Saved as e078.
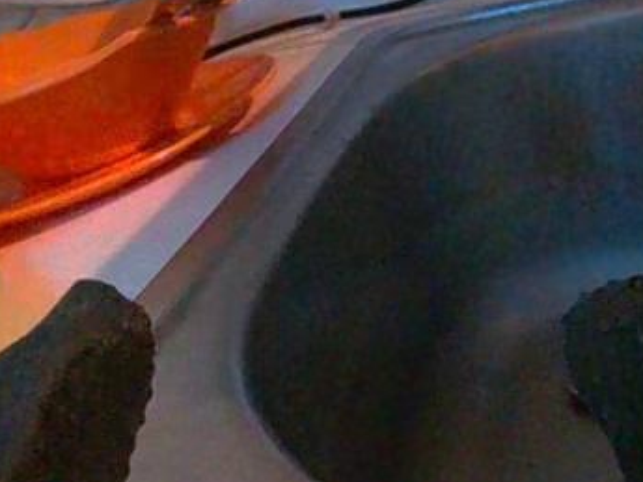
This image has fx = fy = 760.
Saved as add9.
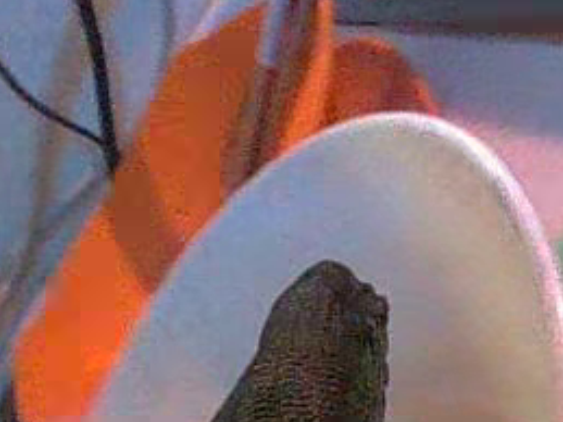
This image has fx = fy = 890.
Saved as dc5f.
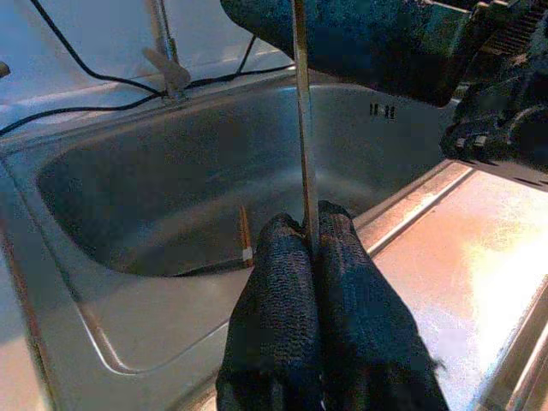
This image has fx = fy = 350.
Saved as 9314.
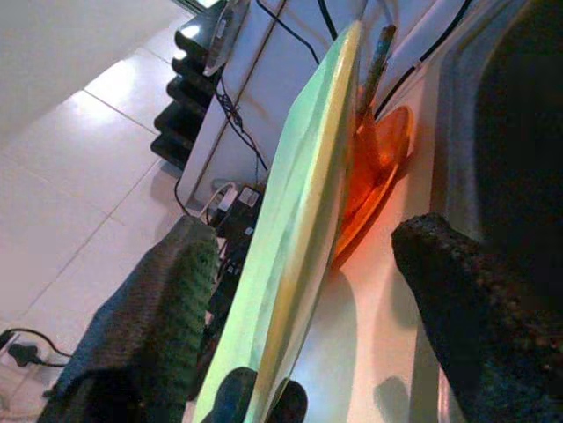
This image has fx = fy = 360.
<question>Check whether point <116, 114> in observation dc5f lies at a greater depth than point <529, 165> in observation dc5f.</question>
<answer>Yes.</answer>
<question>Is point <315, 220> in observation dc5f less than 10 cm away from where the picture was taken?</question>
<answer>Yes.</answer>
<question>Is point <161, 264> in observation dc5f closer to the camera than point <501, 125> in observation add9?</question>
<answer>No.</answer>
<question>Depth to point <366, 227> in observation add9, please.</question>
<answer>About 17.3 cm.</answer>
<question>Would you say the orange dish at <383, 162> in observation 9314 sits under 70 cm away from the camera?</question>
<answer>Yes.</answer>
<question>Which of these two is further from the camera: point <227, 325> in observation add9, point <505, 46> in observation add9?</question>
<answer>Point <505, 46> in observation add9.</answer>
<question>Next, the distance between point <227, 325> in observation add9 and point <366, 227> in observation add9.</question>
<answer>About 4.2 cm.</answer>
